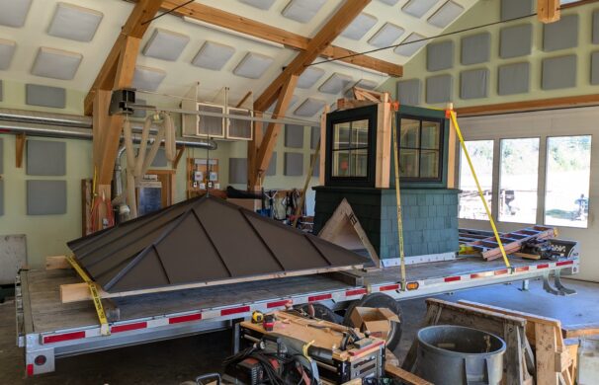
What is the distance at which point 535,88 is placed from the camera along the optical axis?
8.41 m

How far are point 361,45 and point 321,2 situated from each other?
5.70 feet

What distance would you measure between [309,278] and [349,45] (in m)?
5.68

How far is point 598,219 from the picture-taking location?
7828 millimetres

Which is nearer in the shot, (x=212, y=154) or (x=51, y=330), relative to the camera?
(x=51, y=330)

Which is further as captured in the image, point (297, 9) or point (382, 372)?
point (297, 9)

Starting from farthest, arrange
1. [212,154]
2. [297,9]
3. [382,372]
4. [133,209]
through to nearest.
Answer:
[212,154], [297,9], [133,209], [382,372]

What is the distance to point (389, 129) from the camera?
5414mm

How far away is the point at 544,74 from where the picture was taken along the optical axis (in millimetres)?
8258

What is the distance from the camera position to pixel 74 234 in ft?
25.7

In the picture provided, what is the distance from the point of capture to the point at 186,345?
16.0 ft

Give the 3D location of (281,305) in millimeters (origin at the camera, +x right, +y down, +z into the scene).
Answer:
(-161, 995, 3891)

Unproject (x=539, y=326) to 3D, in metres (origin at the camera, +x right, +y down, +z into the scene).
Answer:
(1.97, 1.10, 3.64)

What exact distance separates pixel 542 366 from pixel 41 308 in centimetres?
400

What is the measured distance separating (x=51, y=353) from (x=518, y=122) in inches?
344

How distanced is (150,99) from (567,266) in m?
7.48

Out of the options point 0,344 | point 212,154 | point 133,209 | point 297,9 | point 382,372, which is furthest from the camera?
point 212,154

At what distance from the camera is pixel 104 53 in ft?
23.1

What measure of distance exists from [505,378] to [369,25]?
22.4ft

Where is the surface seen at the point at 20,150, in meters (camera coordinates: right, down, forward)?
(-4.50, -0.68, 7.13)

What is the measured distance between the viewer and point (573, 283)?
7.86m

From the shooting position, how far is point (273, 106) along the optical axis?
1020 centimetres
